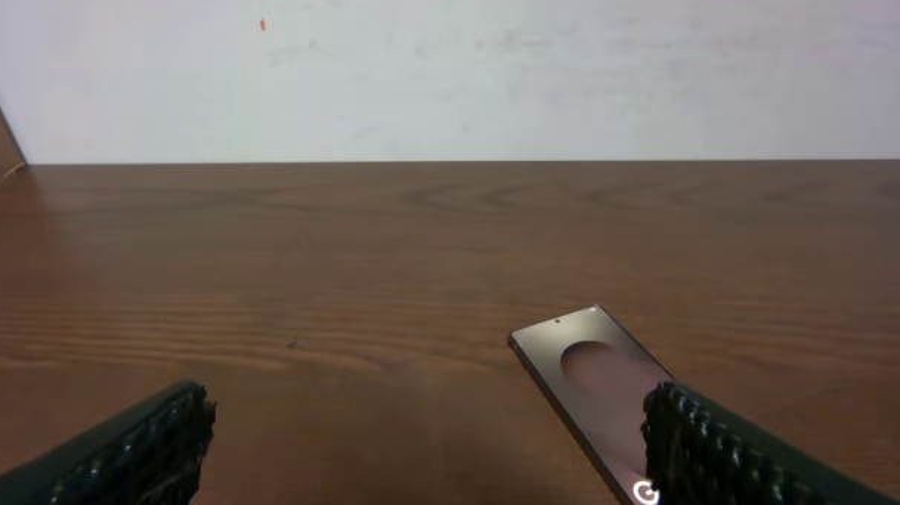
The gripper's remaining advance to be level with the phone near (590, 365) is 6.7 inches.
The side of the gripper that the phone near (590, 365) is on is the right.
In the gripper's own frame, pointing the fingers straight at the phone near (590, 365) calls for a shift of 4.1 inches right and 5.4 inches down.
